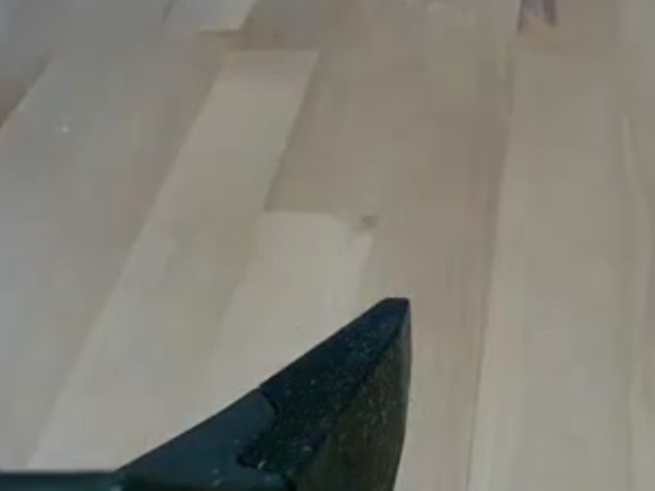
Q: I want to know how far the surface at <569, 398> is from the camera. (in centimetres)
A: Approx. 22.3cm.
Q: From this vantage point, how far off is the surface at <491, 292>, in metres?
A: Approx. 0.253m.
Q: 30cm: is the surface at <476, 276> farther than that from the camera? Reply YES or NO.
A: NO.
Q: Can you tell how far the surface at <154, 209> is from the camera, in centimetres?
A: Approx. 31.4cm.
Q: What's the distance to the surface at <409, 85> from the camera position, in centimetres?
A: Approx. 32.7cm.
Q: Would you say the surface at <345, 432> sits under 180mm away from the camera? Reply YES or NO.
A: YES.
